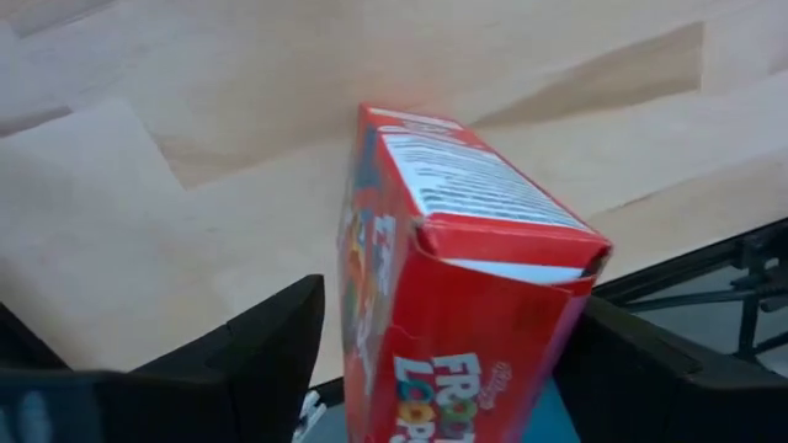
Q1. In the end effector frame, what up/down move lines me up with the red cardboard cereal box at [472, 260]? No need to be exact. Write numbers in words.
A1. up twenty-seven millimetres

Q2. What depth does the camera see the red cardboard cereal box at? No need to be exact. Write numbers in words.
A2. sixty-seven millimetres

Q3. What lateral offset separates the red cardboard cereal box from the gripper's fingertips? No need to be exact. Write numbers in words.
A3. right three millimetres

